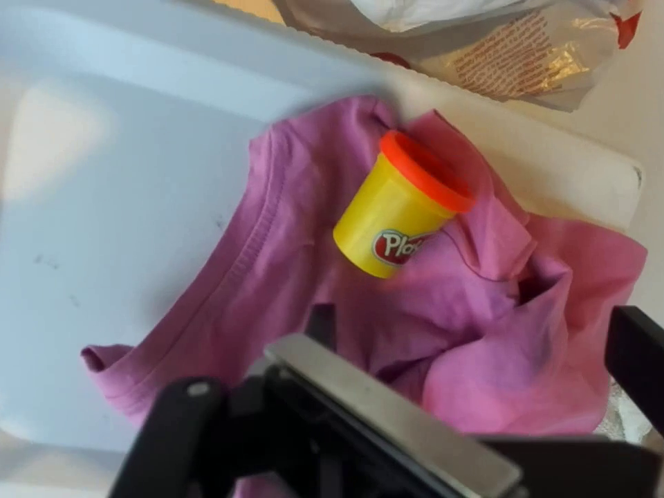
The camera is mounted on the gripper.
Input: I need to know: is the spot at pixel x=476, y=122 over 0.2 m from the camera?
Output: yes
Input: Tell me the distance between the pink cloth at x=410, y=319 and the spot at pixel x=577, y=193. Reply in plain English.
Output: It's about 0.128 m.
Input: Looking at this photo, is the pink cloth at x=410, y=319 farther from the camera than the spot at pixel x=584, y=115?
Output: no
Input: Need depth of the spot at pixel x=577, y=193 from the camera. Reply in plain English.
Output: 0.289 m, roughly.
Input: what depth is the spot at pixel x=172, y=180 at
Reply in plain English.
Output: 0.252 m, roughly.
